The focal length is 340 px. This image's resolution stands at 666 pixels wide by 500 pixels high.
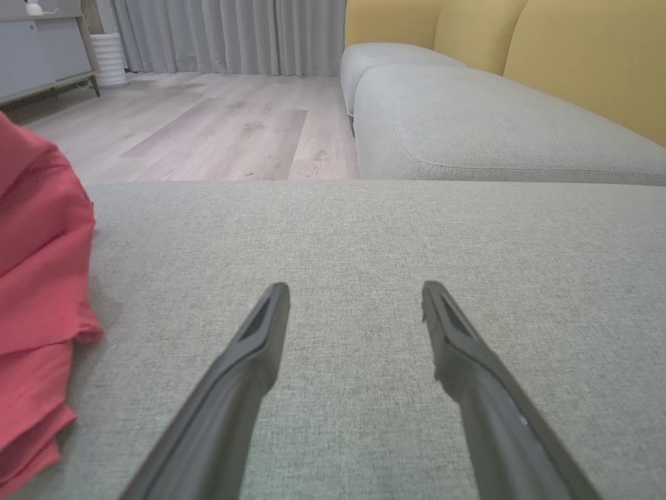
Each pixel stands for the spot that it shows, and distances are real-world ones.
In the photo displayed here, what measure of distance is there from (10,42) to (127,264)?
2321mm

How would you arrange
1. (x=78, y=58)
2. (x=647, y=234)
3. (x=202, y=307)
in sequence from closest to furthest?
1. (x=202, y=307)
2. (x=647, y=234)
3. (x=78, y=58)

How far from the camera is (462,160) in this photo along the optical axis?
53.0cm

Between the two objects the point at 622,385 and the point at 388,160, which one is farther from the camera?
the point at 388,160

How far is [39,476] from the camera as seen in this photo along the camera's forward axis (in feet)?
0.416

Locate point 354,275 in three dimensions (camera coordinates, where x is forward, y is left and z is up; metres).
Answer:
(0.217, -0.014, -0.016)

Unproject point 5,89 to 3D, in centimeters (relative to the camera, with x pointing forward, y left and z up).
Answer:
(171.1, 161.3, 78.9)

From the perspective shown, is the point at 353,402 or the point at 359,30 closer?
the point at 353,402

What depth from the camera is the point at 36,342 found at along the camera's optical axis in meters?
0.152

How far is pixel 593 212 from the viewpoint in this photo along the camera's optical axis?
0.949 ft

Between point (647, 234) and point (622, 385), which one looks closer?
point (622, 385)

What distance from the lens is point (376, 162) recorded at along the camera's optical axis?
758mm

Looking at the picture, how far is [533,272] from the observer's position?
0.215m

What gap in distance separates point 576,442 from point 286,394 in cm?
12.5

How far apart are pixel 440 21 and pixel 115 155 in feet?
6.926

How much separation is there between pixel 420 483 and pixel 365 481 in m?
0.021

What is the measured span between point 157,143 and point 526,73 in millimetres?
1562

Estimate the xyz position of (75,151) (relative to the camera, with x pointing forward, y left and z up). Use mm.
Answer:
(1515, 1108, 426)

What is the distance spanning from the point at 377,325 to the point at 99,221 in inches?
9.89

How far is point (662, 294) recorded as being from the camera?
0.637 feet

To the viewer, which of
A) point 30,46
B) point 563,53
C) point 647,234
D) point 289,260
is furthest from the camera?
point 30,46

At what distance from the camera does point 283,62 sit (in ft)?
10.752

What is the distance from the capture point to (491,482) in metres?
0.057
